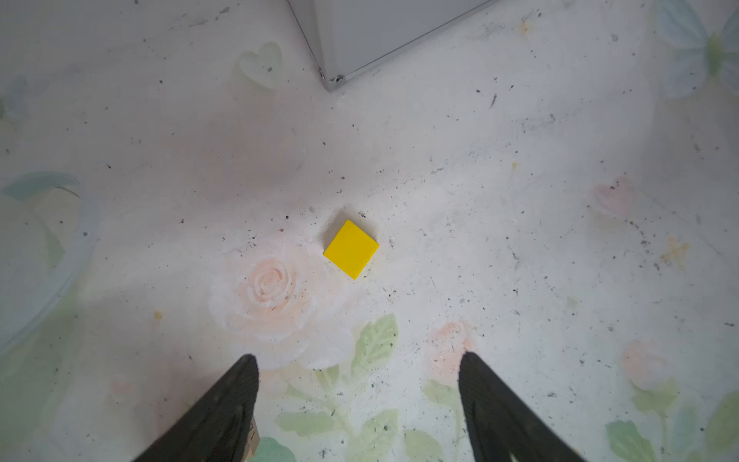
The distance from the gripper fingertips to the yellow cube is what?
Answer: The straight-line distance between the gripper tips and the yellow cube is 10.0cm.
